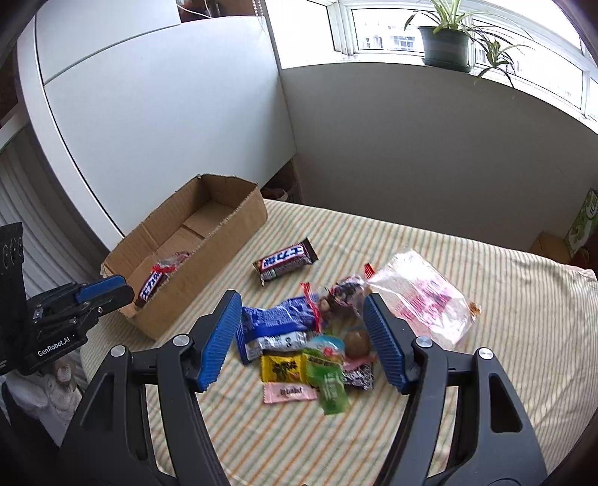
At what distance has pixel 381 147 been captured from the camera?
629 mm

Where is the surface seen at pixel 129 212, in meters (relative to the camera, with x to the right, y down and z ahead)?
(-0.313, -0.043, 0.338)

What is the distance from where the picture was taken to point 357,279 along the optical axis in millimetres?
231

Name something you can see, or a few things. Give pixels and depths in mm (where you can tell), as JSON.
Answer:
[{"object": "clear bag", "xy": [422, 299]}, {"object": "yellow candy", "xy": [282, 368], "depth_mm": 189}, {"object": "striped cover", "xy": [492, 311]}, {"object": "white cabinet", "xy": [150, 112], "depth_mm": 315}, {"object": "blue packet", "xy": [277, 318], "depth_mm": 224}]

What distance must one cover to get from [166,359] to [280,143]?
728 millimetres

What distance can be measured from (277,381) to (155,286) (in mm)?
209

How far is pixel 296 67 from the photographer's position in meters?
0.556

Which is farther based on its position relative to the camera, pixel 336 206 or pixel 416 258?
pixel 336 206

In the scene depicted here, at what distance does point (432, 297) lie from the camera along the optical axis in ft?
0.583

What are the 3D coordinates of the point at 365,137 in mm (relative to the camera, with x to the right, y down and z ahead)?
(199, -298, 633)

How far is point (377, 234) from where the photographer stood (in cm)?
29.3

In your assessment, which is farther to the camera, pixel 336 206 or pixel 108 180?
pixel 336 206

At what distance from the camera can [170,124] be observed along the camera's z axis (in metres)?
0.365

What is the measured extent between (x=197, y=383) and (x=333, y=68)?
27.72 inches

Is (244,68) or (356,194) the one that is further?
(356,194)

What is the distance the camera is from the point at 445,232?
711mm

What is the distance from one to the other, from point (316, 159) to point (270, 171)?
0.590ft

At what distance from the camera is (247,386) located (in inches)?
7.42
